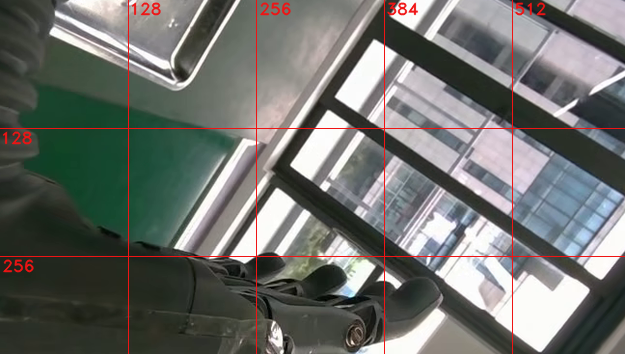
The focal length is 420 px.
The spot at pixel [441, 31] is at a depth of 2.39 metres.
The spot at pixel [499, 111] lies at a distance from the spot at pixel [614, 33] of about 0.73 metres.
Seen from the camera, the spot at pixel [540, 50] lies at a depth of 2.26 metres.
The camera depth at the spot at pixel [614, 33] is 2.17 metres.
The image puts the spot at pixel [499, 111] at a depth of 2.28 metres.
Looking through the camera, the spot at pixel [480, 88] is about 2.31 metres away.
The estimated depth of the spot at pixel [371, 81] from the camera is 2.46 metres.
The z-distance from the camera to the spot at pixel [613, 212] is 2.10 metres.
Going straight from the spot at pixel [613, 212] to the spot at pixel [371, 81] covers 1.47 metres.
